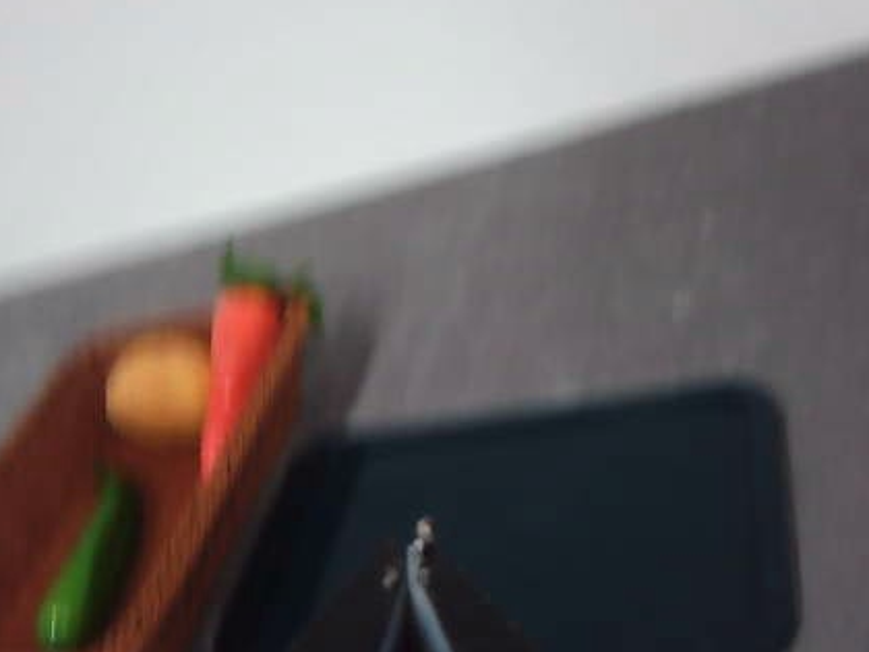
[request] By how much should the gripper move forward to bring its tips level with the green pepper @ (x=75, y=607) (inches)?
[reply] 12.0 inches.
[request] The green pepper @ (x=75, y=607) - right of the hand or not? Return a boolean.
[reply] False
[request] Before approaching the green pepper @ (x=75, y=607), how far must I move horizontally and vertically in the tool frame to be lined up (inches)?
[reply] 6.8 inches left, then 8.2 inches down.
